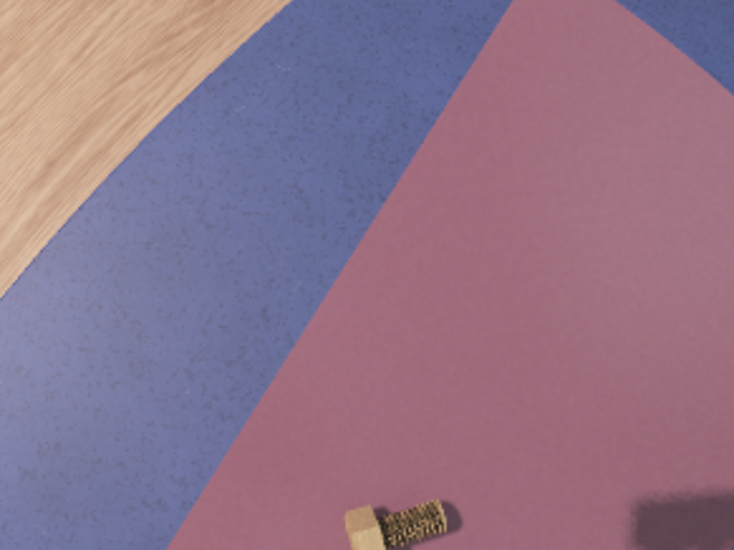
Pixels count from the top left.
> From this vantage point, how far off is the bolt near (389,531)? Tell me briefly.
25.6 cm.
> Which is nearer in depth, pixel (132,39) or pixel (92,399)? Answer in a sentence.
That would be pixel (92,399).
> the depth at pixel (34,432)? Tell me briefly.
Roughly 25.7 cm.
